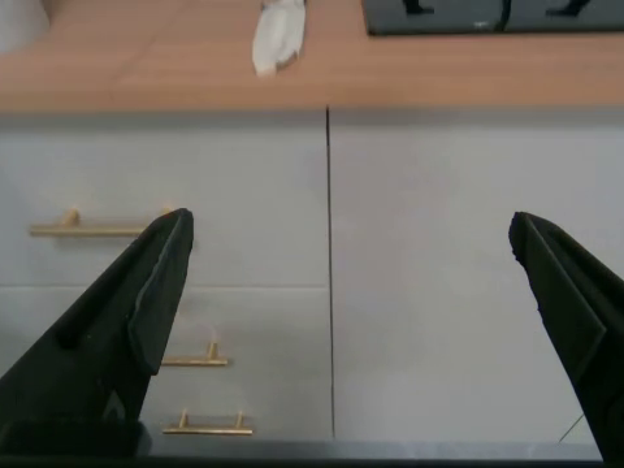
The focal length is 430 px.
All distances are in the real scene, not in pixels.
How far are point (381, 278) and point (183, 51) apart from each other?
0.288 m

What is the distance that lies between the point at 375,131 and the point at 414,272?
0.181 m

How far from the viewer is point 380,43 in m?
0.334

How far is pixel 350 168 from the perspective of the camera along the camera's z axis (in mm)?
353

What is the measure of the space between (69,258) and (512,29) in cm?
48.4

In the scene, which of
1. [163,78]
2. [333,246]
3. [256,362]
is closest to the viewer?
[163,78]

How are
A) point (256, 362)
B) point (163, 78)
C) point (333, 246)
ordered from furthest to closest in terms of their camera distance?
point (256, 362) > point (333, 246) > point (163, 78)

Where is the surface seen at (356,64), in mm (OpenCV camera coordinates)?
(33, -124, 308)

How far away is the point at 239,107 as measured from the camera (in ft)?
1.005

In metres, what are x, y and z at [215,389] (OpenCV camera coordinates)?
(-0.154, 0.248, 0.679)

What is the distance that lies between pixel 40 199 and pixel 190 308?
0.654 ft

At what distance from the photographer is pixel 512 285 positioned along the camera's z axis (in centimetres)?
45.4

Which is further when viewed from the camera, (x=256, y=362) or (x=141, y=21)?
(x=256, y=362)

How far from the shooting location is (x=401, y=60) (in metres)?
0.311

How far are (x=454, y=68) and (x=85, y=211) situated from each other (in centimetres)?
34.8

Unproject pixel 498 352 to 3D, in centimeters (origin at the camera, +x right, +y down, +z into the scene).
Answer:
(24.9, 15.9, 55.9)

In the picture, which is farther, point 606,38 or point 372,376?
point 372,376

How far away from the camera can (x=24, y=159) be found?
14.32 inches

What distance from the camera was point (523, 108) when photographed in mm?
303

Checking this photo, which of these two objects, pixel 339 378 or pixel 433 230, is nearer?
pixel 433 230

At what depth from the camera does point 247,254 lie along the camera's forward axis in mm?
438

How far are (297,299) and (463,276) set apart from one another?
0.186m

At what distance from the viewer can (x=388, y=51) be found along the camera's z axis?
0.324m
